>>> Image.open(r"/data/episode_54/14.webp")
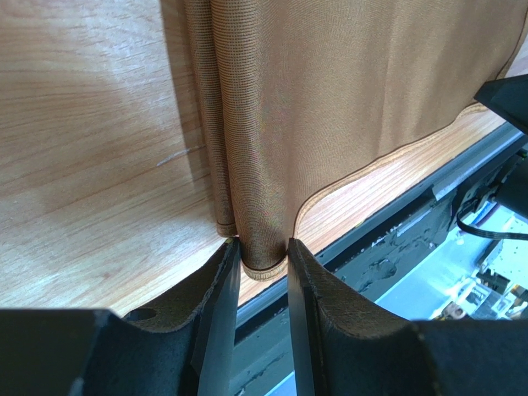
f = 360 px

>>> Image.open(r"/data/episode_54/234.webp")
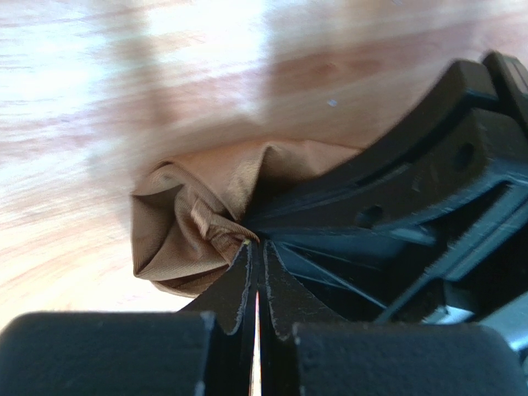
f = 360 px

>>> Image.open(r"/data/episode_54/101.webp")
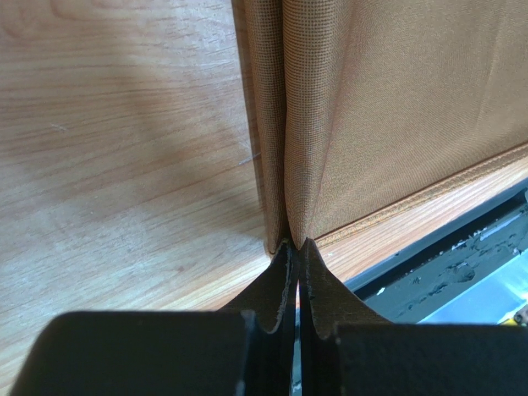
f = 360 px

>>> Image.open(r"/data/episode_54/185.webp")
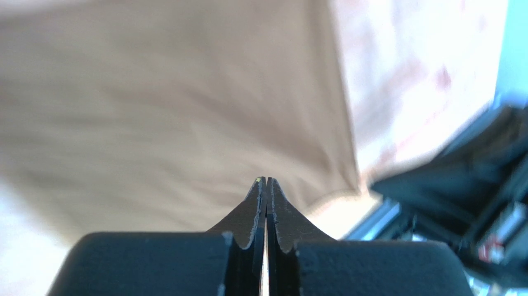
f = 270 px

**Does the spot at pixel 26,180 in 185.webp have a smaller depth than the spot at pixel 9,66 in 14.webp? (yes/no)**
no

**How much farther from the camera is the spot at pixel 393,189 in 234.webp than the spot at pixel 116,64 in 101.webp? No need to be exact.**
30 mm

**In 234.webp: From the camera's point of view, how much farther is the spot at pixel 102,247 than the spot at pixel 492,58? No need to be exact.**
approximately 55 mm

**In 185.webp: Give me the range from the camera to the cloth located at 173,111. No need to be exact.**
approximately 183 mm

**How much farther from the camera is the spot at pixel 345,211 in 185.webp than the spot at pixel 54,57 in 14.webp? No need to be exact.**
249 mm

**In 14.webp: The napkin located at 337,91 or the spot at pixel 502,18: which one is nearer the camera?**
the napkin located at 337,91

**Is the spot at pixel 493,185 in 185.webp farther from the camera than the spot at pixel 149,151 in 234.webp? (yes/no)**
yes

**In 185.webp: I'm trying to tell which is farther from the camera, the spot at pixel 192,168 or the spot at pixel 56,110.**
the spot at pixel 192,168

